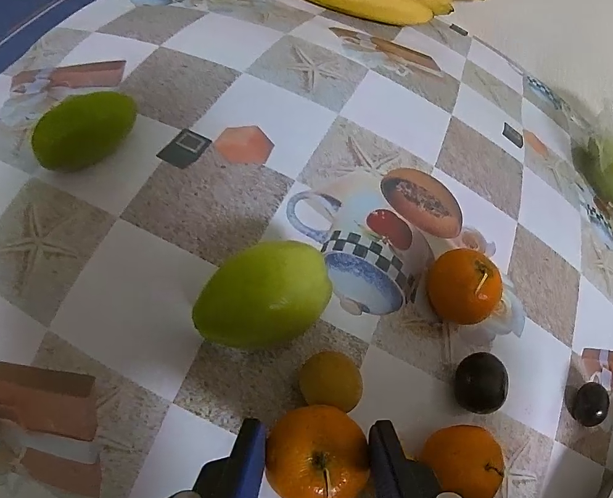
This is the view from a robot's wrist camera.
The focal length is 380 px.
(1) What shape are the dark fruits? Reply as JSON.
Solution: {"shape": "round"}
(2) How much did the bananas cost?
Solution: I can't tell the bananas' price from the photo.
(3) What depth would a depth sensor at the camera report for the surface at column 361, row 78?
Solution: Measured from the camera, the surface at column 361, row 78 is 9.9in away.
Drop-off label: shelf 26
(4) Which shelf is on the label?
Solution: The label says shelf 26.
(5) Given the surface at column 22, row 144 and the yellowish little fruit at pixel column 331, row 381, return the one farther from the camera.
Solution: Comparing the yellowish little fruit at pixel column 331, row 381 and the surface at column 22, row 144, the more distant object is the surface at column 22, row 144.
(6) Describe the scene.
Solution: Several fruits are spread over a checkered tablecloth printed with starfish and a mug. There are orange citrus fruits, green oval fruits, dark round fruits and a small yellowish-brown one, with bananas at the top edge. A dark two-fingered gripper is at the bottom, around one of the orange fruits.
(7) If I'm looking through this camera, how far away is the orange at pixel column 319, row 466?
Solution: From the look of it, the orange at pixel column 319, row 466 is 4.1in from the camera.
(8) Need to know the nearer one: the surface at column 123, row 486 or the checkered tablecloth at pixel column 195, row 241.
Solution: Weighing the surface at column 123, row 486 against the checkered tablecloth at pixel column 195, row 241 for camera distance, the nearer is the surface at column 123, row 486.
